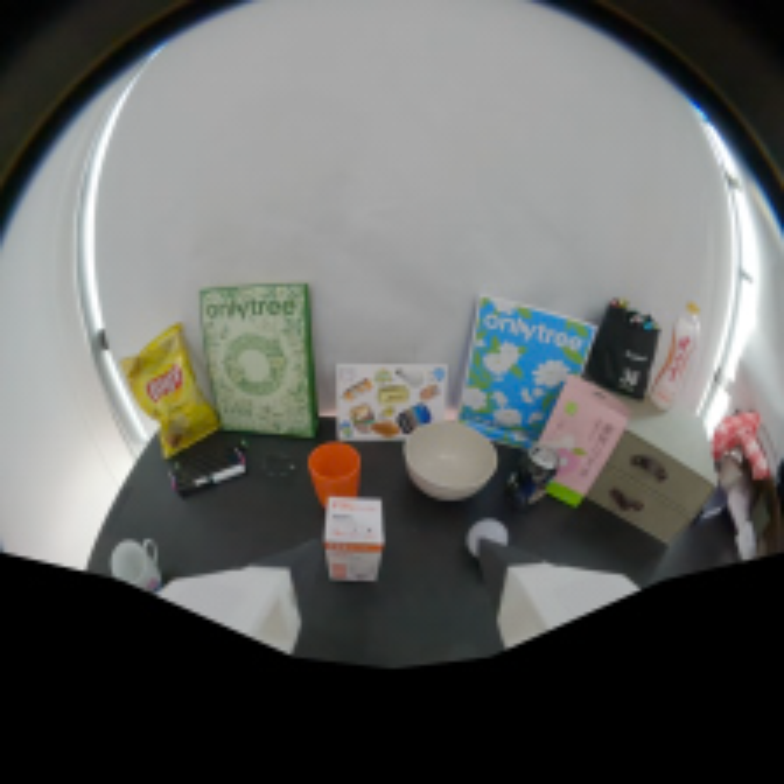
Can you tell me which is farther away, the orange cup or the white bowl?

white bowl

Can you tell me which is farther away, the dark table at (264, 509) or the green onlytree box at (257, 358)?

green onlytree box

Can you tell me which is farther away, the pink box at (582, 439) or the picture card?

picture card

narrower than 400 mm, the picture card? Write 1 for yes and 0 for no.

1

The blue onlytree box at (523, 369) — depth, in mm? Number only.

502

